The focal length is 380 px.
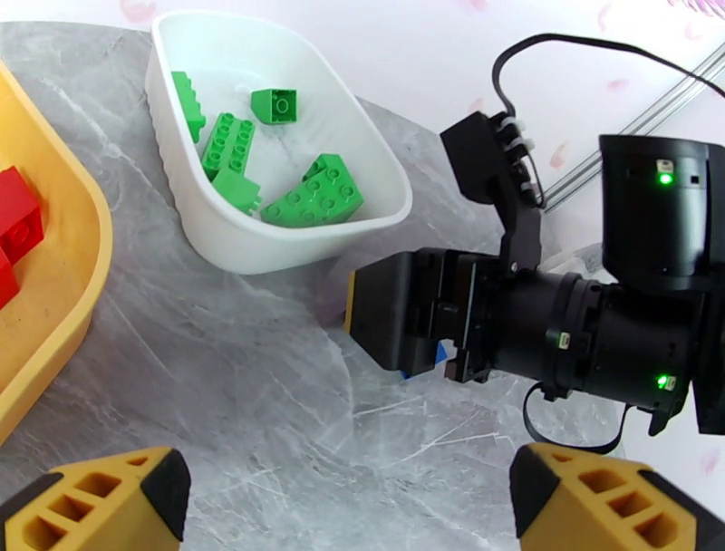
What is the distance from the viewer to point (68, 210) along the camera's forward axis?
0.486ft

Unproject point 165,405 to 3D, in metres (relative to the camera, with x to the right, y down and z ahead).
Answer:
(-0.095, 0.062, 0.170)

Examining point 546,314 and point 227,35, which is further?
point 227,35

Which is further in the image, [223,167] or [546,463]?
[223,167]

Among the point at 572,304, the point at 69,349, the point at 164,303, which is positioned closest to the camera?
the point at 69,349

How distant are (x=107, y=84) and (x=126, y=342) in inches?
8.81

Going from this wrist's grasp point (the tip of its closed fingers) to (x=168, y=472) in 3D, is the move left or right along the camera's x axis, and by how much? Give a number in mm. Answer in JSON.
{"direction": "left", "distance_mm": 49}

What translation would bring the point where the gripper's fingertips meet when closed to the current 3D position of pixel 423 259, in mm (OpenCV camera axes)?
(32, -60, 93)

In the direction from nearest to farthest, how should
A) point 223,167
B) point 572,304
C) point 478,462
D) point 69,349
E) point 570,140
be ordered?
point 69,349, point 572,304, point 223,167, point 478,462, point 570,140

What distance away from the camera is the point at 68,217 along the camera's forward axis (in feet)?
0.50

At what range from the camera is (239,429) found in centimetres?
18.7

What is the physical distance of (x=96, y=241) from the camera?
13.9cm

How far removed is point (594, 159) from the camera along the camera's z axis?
1.965 feet

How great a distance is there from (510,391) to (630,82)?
56.3 centimetres

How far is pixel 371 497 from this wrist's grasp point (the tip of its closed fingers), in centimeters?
14.4

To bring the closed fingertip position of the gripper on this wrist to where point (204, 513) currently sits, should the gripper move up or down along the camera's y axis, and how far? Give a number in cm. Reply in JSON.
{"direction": "down", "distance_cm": 6.6}

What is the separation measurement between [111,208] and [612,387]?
0.29 meters

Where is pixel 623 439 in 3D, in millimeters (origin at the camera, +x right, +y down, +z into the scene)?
(464, 265, 476)

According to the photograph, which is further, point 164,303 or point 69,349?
point 164,303

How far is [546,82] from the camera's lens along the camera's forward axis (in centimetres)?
45.0

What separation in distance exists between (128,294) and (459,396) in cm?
25.2

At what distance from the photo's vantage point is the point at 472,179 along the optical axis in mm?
190

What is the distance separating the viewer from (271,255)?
0.676 feet

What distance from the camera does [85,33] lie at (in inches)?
9.31

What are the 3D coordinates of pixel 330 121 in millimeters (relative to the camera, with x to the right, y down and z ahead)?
(-19, -140, 308)

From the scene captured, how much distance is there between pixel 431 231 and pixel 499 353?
220 mm

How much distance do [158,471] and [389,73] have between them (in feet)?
1.54
